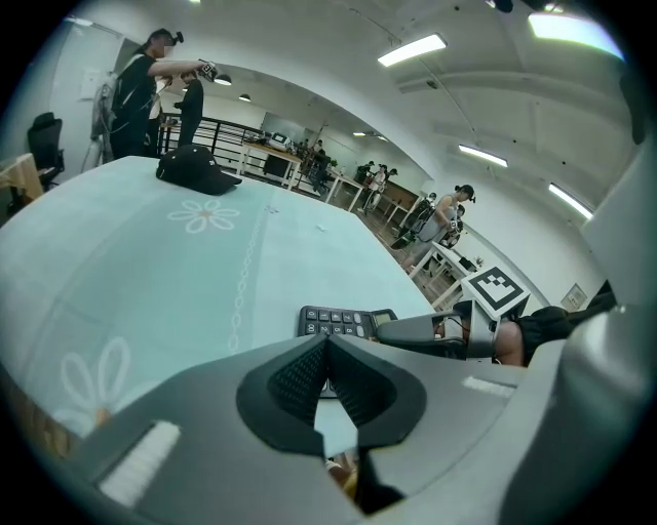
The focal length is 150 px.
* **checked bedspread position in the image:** Not in this picture
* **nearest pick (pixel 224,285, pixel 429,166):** pixel 224,285
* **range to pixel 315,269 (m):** 0.31
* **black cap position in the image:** 195,169
